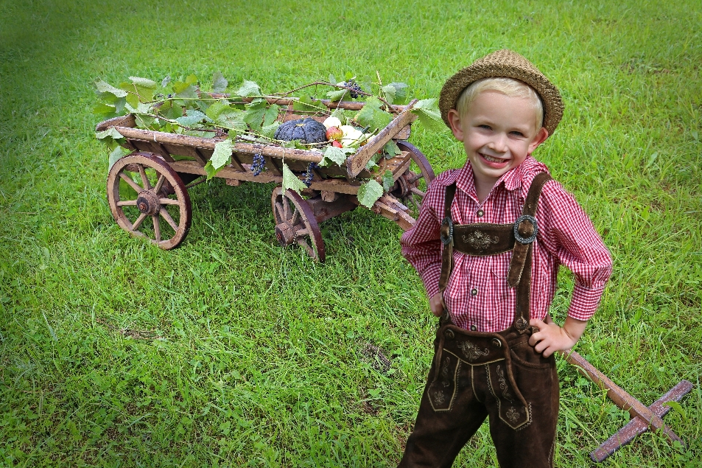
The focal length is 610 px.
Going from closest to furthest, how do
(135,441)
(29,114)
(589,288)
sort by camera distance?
(589,288), (135,441), (29,114)

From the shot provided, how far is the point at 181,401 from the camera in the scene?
390cm

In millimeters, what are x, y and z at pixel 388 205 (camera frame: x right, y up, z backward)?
(275, 210, -4488)

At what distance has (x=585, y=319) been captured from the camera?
2.12 m

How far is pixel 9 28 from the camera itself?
1105 centimetres

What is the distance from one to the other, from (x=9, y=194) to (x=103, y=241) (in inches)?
62.1

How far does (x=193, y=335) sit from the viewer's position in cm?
433

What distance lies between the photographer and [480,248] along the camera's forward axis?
85.7 inches

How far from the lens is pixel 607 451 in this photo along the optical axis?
323cm

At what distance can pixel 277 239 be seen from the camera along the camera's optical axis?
4954mm

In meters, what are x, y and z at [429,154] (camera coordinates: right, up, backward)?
(0.77, 0.78, -6.02)

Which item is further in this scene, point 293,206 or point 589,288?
point 293,206

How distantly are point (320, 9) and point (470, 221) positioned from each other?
9.03 meters

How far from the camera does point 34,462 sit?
3573mm

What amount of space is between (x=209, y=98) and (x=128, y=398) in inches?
109

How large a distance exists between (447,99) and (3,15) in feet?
40.4

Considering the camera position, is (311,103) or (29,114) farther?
(29,114)

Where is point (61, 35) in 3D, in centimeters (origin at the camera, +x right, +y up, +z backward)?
(-494, 338, -1050)

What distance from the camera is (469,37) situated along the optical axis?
8.53 m

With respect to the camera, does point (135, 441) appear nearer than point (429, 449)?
No

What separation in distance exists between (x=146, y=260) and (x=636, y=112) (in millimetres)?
5002

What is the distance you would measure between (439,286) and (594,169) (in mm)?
3642

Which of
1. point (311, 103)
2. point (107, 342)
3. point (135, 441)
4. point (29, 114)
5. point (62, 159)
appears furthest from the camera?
point (29, 114)
